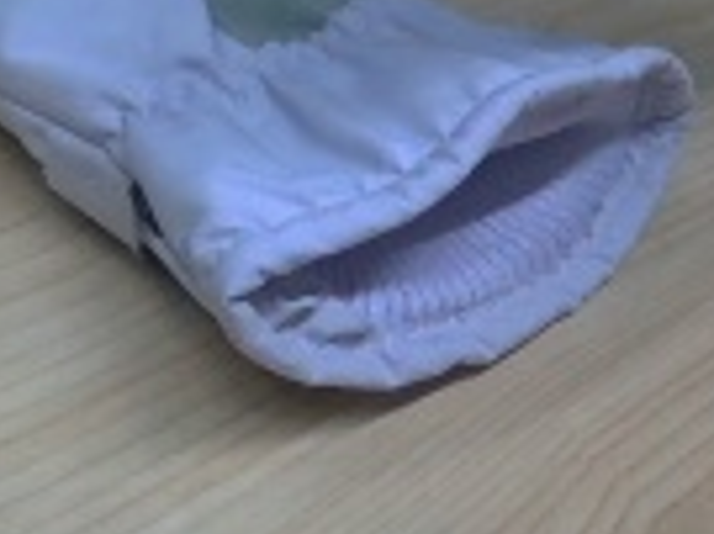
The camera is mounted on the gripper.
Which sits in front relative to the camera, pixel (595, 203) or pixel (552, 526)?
pixel (552, 526)
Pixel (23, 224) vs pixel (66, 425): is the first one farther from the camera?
yes
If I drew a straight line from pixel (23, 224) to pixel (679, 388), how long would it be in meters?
0.124 metres
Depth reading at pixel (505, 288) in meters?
0.209 metres
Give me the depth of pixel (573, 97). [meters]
0.203 metres
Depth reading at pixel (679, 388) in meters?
0.204 metres
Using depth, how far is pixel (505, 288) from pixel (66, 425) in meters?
0.081 metres
